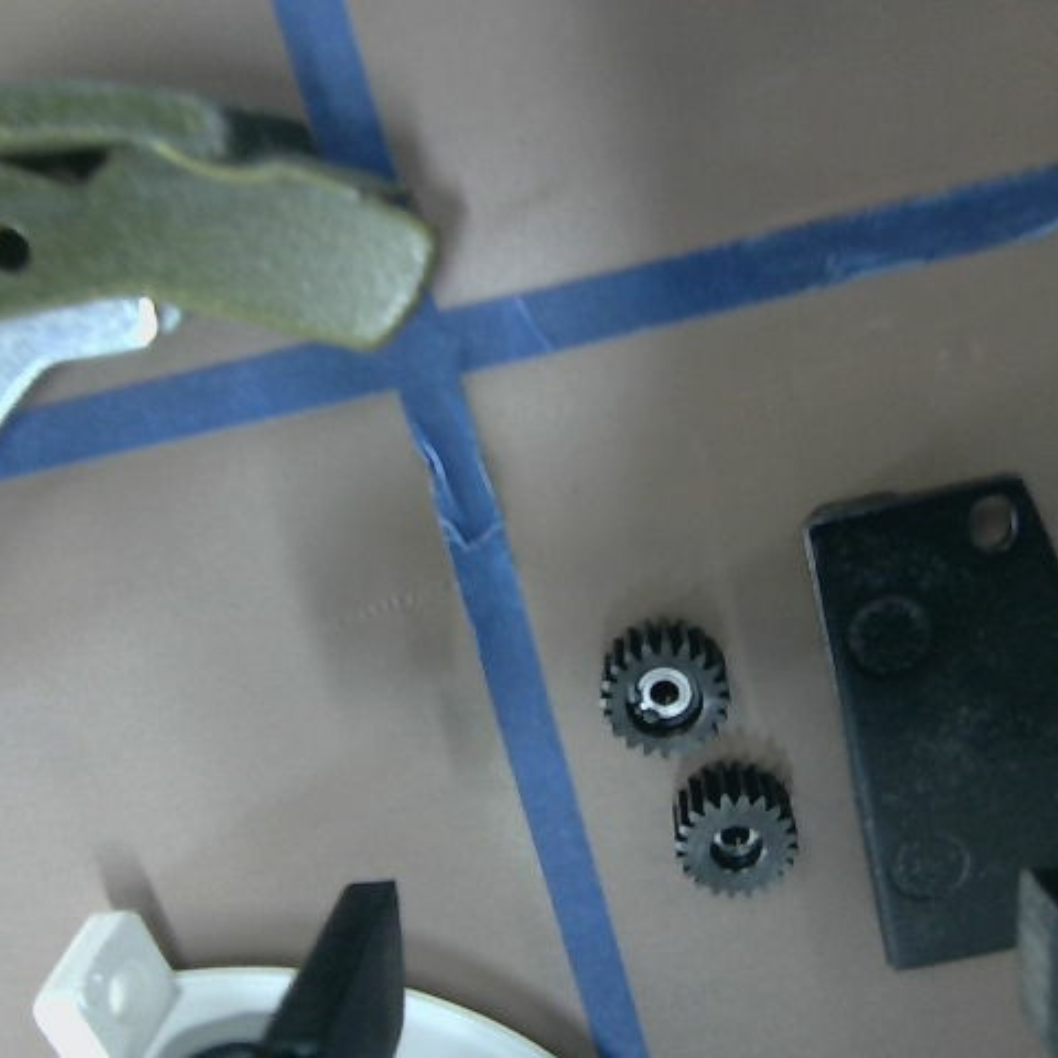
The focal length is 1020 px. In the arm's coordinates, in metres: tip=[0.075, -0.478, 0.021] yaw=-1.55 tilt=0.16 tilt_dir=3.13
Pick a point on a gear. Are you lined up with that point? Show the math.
Gear: at (737, 836)
Going straight down, the gripper lands at: (694, 827)
Error right in the picture ~ 0.008 m
Error up in the picture ~ -0.004 m
Picture right, in the arm's axes = (cos(yaw), sin(yaw)) = (cos(-1.55), sin(-1.55)) = (0.021, -1.000)
Picture up, in the arm's axes = (-sin(yaw), cos(yaw)) = (1.000, 0.021)
Move = error right * picture right + error up * picture up = 0.008 * (0.021, -1.000) + (-0.004) * (1.000, 0.021) = (-0.004, -0.008) m
Goal = tip + move = (0.075, -0.478) + (-0.004, -0.008) = (0.071, -0.486) m
Length of the move = sqrt((-0.004)**2 + (-0.008)**2) = 0.009 m
Lined up (within 0.02 m)? 0.009 < 0.02, so yes
